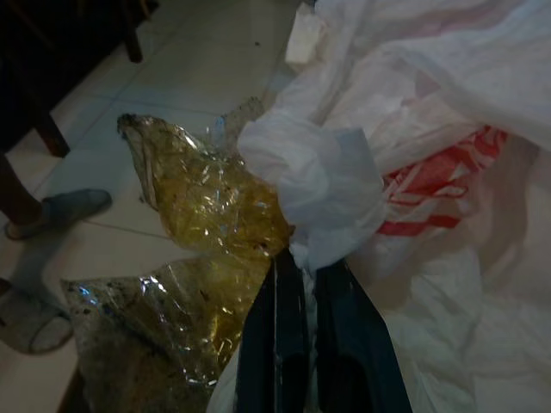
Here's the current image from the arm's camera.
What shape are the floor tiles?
Flat with straight edges
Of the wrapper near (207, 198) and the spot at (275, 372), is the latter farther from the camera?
no
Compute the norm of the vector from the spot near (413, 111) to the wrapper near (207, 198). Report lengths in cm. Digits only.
7.0
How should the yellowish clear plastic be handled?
Grip it gently, as it may be messy
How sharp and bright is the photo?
The photo is dim and somewhat blurry.
